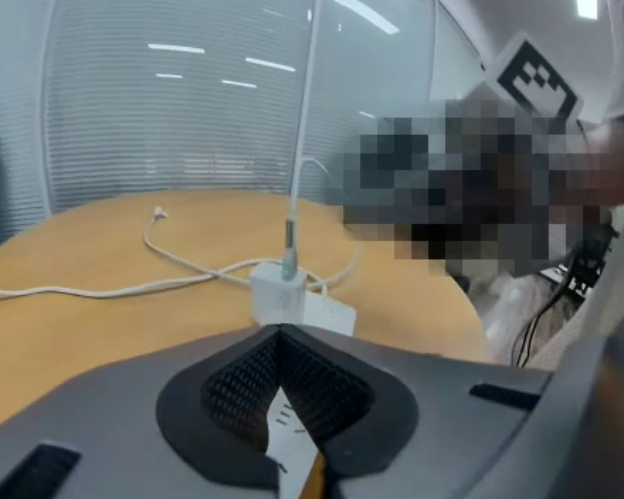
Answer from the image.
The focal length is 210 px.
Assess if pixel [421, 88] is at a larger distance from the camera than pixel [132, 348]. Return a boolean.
true
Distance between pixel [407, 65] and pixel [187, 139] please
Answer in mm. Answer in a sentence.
The distance is about 1403 millimeters.
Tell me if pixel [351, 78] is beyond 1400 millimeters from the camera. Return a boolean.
false
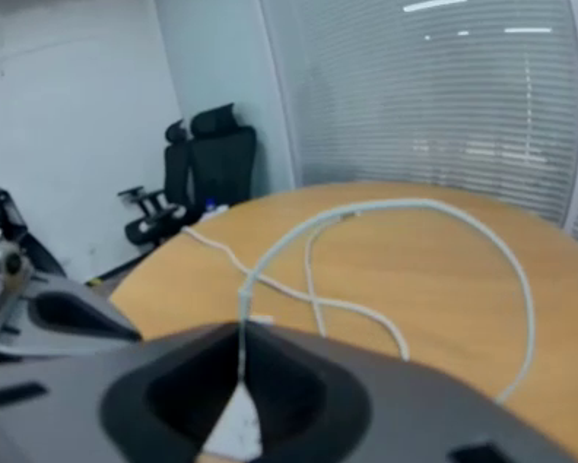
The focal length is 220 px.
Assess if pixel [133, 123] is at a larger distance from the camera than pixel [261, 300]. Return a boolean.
true
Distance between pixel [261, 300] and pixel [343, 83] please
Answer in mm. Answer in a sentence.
The distance is about 786 millimeters.
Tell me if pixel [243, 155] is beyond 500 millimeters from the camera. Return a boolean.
true
